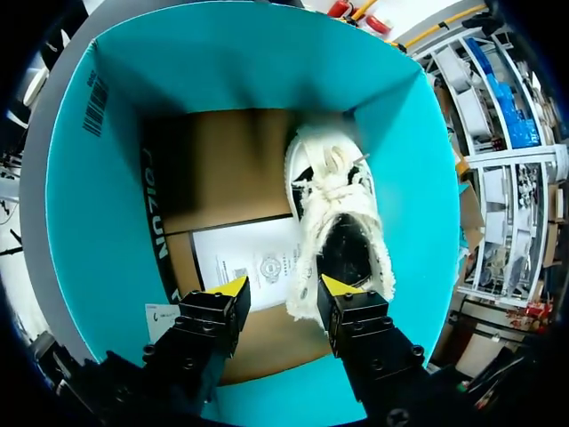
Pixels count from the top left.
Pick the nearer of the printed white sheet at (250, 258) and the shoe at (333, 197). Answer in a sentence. In this photo, of the printed white sheet at (250, 258) and the shoe at (333, 197), the one closer to the camera is the shoe.
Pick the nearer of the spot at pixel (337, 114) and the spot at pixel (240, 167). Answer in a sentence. In this photo, of the spot at pixel (337, 114) and the spot at pixel (240, 167), the one closer to the camera is the spot at pixel (240, 167).
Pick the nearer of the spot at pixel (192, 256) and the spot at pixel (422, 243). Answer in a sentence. In this photo, of the spot at pixel (192, 256) and the spot at pixel (422, 243), the one closer to the camera is the spot at pixel (422, 243).
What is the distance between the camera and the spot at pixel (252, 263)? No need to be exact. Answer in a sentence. The camera depth at the spot at pixel (252, 263) is 215 millimeters.
